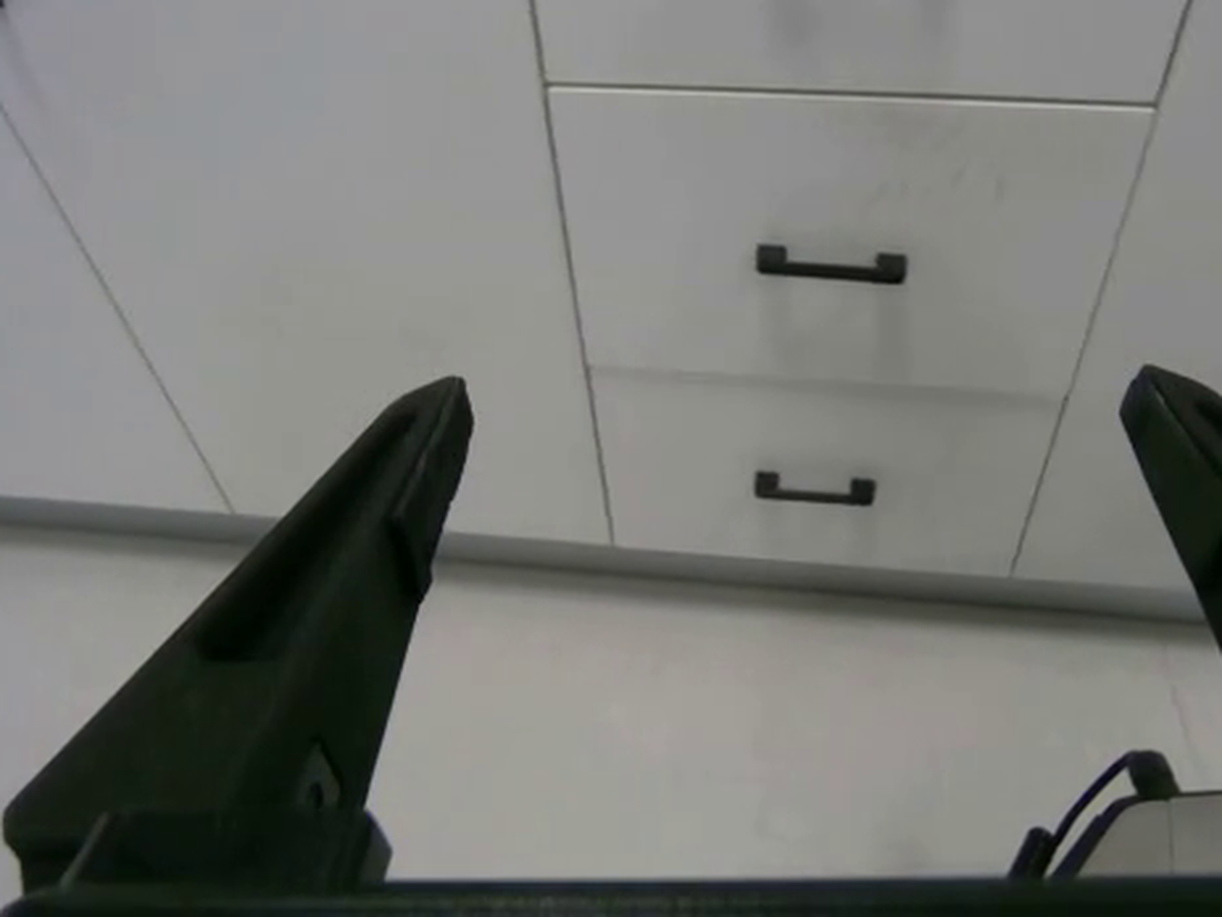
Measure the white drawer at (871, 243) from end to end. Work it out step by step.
Actual span ~ 35.8 cm
Opposite edges: (569, 231), (1106, 253)
Span in pixels = sqrt((1106 - 569)**2 + (253 - 231)**2) = 537 px
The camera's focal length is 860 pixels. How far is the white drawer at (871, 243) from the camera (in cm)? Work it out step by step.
Distance from the camera = focal length * actual span / span in pixels = 860 * 35.8 / 537 = 57.3 cm
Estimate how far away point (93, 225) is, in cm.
62.8
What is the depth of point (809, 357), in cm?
63.5
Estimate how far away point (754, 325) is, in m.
0.621
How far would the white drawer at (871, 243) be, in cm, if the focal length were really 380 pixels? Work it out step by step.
Distance from the camera = focal length * actual span / span in pixels = 380 * 35.8 / 537 = 25.3 cm
